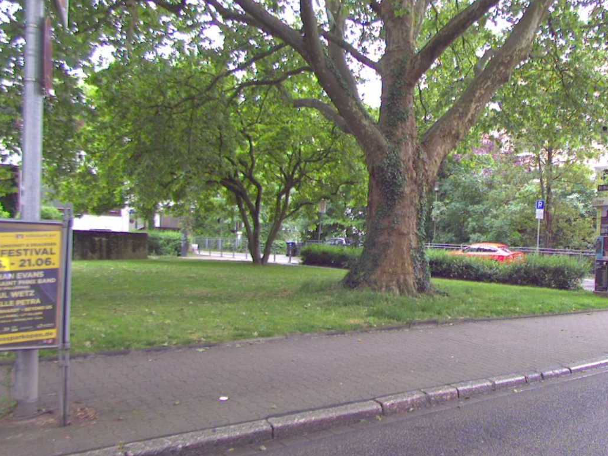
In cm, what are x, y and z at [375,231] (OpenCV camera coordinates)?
(151, 8, 1225)

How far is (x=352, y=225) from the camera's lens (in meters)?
13.2

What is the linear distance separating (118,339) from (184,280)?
345 inches

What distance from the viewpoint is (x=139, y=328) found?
815 cm

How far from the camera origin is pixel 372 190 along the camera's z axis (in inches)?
487

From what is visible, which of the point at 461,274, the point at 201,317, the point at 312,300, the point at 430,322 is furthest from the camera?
the point at 461,274

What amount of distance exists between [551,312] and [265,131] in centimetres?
1793

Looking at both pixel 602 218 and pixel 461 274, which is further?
pixel 461 274

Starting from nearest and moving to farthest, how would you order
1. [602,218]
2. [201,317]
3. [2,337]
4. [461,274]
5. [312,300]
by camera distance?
1. [2,337]
2. [201,317]
3. [312,300]
4. [602,218]
5. [461,274]

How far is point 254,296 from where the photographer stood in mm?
11934

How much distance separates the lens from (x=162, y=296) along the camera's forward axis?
12.2 metres

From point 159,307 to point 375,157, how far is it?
494 cm

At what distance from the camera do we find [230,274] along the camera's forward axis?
18899 mm

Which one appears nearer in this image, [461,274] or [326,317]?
[326,317]

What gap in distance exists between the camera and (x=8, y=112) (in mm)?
14752

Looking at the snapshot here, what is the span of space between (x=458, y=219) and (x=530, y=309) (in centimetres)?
2340

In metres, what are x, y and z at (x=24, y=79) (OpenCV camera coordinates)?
(-2.14, -1.10, 4.94)

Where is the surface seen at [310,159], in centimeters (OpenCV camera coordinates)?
(33, -285, 2592)

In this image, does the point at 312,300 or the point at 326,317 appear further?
the point at 312,300

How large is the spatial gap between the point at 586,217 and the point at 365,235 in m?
26.8

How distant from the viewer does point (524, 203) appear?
36.6m

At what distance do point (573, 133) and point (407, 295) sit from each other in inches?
565

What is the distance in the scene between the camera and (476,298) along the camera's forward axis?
1207 centimetres
